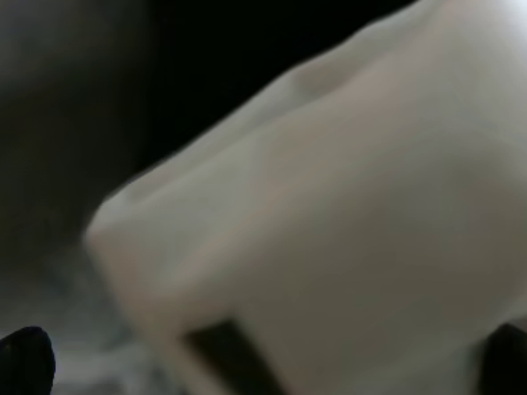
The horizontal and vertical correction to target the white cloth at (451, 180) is 1.4 in right and 1.4 in up.
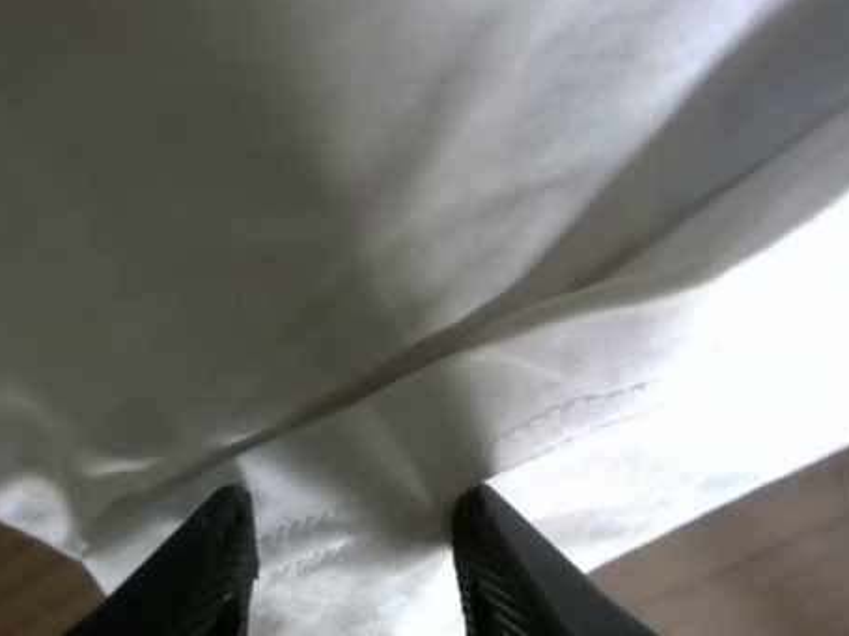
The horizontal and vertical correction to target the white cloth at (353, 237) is 0.0 in right and 1.6 in up.
